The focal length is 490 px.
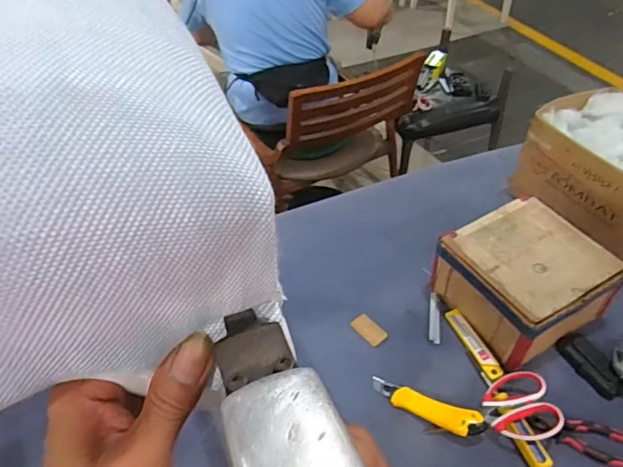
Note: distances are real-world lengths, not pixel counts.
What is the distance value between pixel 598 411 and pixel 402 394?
0.300 metres

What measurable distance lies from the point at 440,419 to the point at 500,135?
1643 mm

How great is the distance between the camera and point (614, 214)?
864 mm

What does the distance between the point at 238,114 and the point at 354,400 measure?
1206 millimetres

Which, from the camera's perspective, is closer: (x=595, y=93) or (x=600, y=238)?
(x=600, y=238)

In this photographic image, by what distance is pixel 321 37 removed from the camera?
160.9cm

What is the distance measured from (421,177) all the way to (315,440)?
44.26 inches

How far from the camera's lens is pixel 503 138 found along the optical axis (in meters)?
2.052

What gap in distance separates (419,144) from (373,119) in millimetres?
1103

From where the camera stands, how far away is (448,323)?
0.840 m

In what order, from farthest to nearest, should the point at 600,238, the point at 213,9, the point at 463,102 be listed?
the point at 463,102 > the point at 213,9 > the point at 600,238

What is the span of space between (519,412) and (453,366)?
0.406ft

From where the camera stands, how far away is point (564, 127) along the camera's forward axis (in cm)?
97.6

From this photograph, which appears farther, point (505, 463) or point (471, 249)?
point (471, 249)

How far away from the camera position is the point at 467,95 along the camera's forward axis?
2028 mm

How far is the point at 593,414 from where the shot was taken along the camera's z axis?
73.4cm

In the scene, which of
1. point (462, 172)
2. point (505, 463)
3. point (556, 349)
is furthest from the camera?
point (462, 172)

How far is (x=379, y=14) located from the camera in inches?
63.37

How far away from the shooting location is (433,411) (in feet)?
2.346

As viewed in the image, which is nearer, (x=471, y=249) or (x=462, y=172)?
(x=471, y=249)

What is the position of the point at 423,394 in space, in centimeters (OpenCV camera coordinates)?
(17.1, 24.5, 73.6)

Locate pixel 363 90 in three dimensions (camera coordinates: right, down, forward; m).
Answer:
(0.160, -0.437, 1.489)

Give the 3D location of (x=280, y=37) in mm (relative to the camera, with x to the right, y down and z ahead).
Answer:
(-99, -628, 1565)
